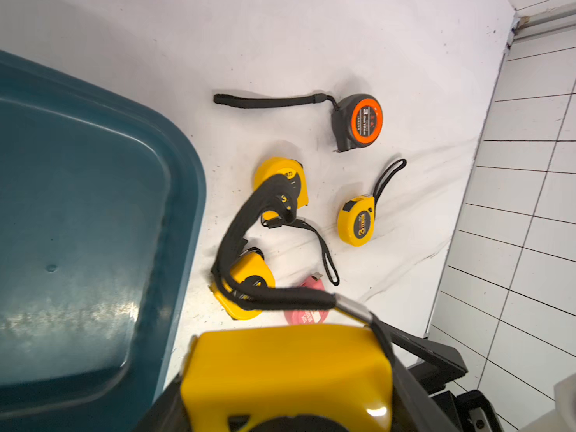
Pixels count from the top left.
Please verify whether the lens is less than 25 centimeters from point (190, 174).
yes
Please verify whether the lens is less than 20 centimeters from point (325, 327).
yes
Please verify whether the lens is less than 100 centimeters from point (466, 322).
yes
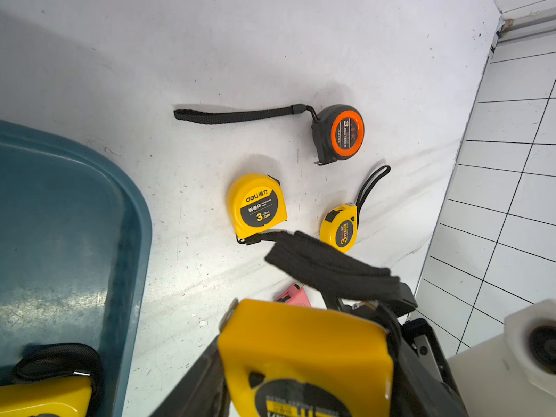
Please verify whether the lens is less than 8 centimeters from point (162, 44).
no
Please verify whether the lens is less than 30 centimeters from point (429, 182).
no
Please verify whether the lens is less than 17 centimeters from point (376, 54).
no
